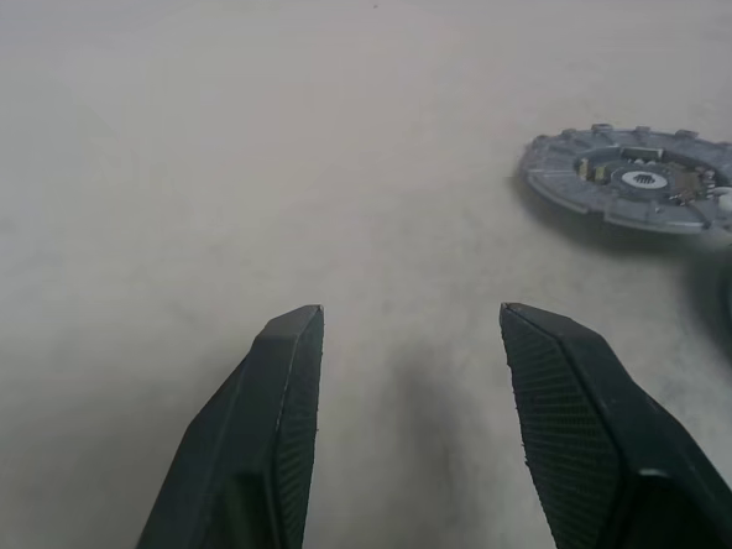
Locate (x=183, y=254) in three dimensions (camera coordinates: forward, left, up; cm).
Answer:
(16.7, 6.3, 0.7)

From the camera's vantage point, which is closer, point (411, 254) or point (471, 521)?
point (471, 521)

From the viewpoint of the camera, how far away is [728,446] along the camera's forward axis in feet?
0.404

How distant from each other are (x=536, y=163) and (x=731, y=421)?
0.111 metres

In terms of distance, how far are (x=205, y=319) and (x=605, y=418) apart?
0.379 ft

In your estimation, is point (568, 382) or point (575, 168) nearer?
point (568, 382)

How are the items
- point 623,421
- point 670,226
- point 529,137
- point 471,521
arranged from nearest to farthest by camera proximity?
1. point 623,421
2. point 471,521
3. point 670,226
4. point 529,137

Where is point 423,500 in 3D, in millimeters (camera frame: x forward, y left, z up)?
(113, -13, -53)

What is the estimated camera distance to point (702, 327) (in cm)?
15.8

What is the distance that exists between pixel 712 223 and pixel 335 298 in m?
0.122

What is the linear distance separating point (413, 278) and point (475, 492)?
0.072 metres

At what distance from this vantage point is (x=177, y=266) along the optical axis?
0.533ft

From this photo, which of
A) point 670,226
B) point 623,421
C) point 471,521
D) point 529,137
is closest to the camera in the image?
point 623,421

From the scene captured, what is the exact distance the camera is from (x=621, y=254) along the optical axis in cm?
18.3

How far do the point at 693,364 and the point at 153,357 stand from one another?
0.510 feet

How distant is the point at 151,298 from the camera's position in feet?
0.496

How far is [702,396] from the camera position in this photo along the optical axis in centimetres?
13.5

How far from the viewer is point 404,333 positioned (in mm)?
150

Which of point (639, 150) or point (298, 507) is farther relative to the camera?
point (639, 150)

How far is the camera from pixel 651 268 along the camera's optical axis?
7.02 inches

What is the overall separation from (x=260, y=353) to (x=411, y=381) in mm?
71

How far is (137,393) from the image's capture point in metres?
0.127

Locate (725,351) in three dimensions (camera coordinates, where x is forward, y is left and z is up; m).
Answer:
(0.150, -0.110, -0.024)
